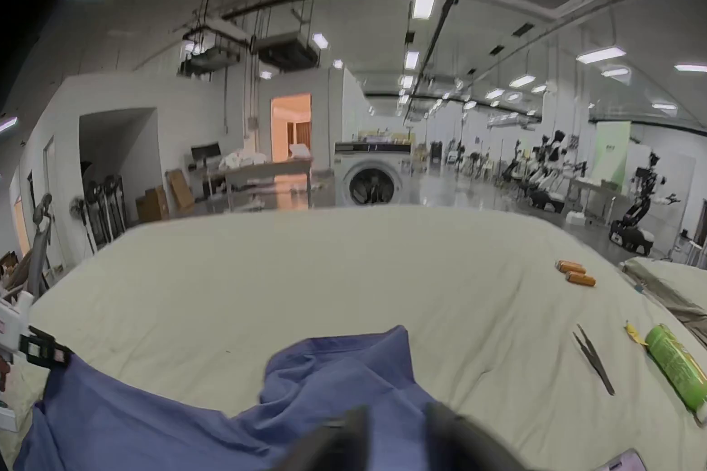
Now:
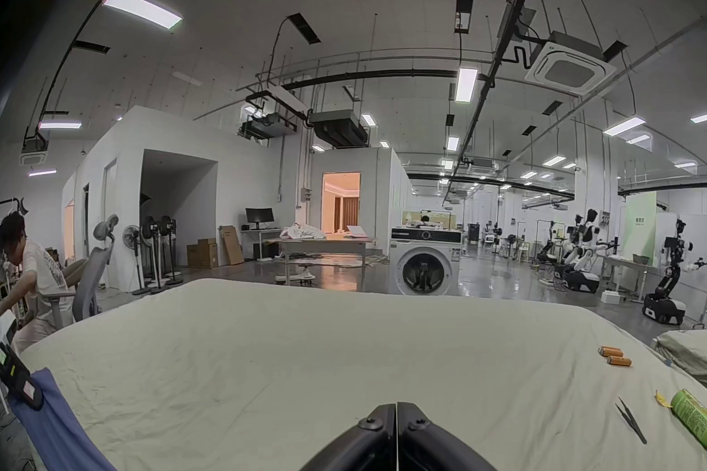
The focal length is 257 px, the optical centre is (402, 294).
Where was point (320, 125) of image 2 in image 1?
[264, 50]
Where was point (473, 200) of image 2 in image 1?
[436, 119]
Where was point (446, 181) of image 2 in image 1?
[406, 100]
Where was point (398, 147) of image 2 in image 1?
[353, 66]
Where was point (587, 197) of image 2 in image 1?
[556, 120]
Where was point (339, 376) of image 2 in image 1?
[227, 303]
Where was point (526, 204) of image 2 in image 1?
[491, 124]
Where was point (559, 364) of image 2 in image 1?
[502, 277]
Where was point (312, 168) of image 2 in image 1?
[259, 96]
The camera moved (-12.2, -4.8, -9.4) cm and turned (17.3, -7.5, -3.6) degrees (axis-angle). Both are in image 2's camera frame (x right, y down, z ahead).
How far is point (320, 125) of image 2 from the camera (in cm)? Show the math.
Same point in image 1: (264, 50)
Lens distortion: too large to triangulate
Estimated depth ~ 505.0 cm
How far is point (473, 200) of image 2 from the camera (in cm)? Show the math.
Same point in image 1: (436, 119)
Lens distortion: too large to triangulate
Estimated depth ~ 764.9 cm
